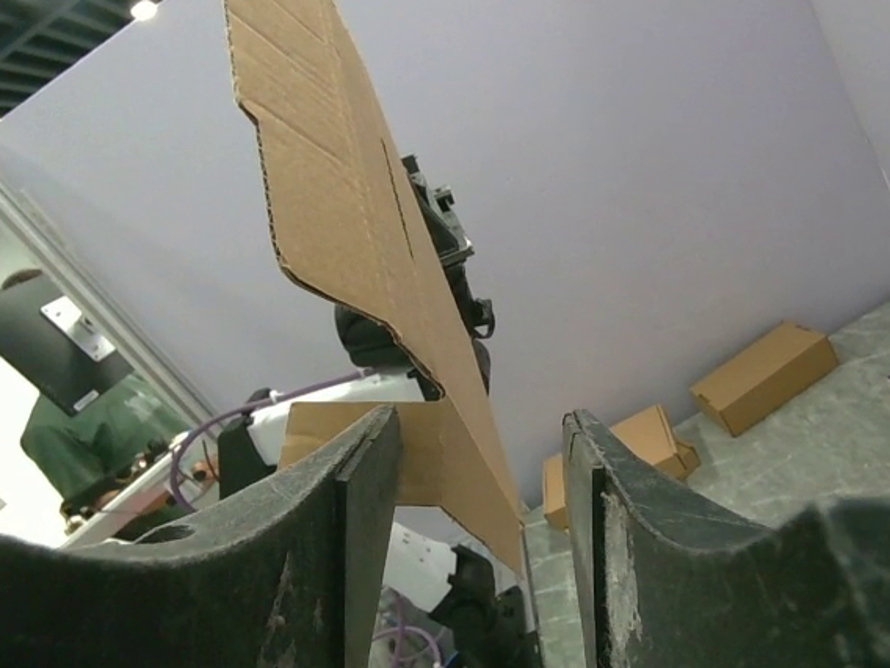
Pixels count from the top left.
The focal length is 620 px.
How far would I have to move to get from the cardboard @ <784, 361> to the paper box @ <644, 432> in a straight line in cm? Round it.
21 centimetres

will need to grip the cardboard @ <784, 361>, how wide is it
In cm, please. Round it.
10 centimetres

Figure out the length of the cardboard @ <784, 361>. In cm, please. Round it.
19 centimetres

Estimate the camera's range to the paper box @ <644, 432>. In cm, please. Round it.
88 centimetres

